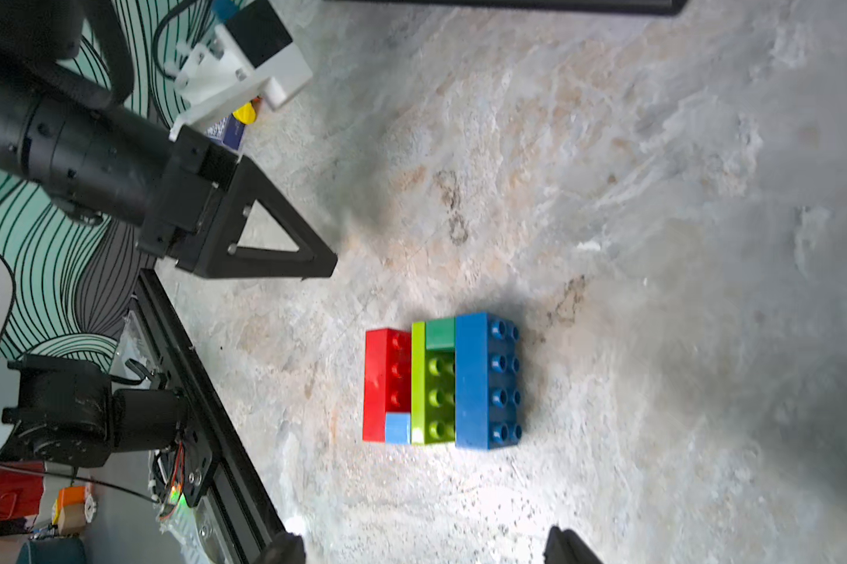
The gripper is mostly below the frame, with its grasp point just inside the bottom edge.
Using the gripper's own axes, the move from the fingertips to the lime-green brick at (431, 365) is 0.7 centimetres to the right, 2.2 centimetres down and 11.7 centimetres forward.
